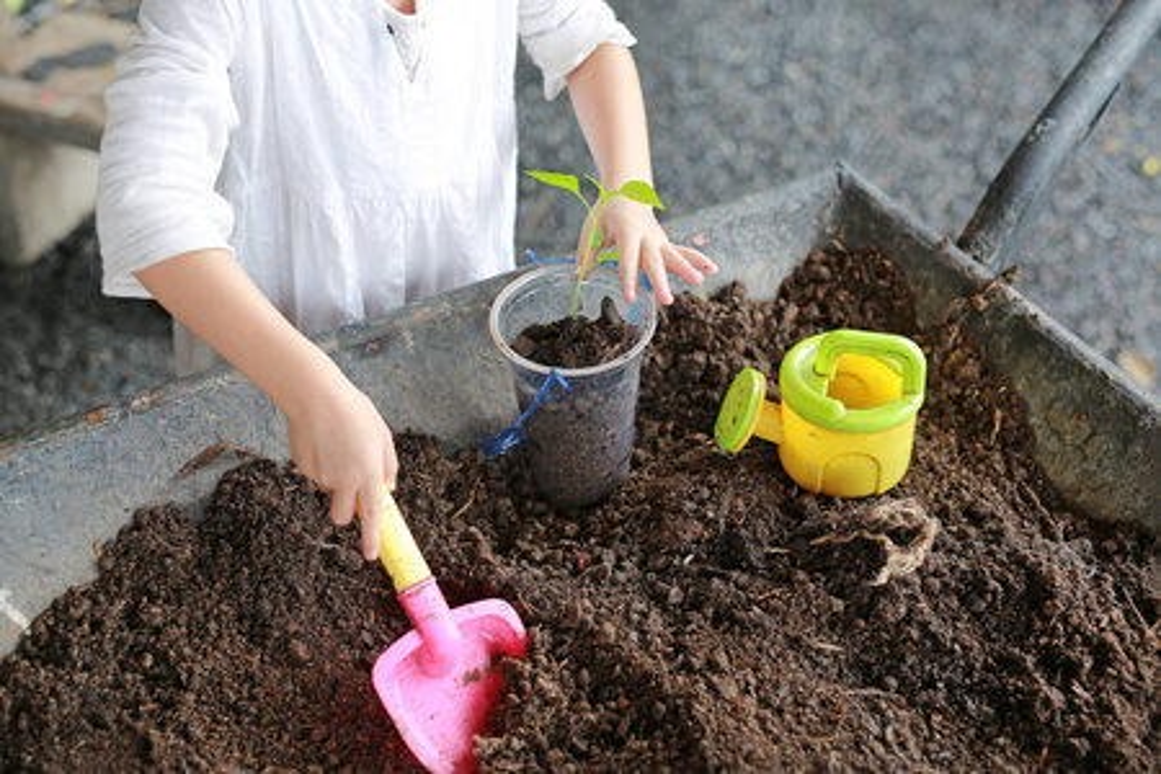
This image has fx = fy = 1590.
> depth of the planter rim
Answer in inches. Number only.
33.3
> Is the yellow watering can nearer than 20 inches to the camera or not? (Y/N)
N.
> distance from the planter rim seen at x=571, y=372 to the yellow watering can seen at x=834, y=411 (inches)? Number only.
5.9
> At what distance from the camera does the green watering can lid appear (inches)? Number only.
35.8
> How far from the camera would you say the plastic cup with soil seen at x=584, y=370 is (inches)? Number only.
33.3
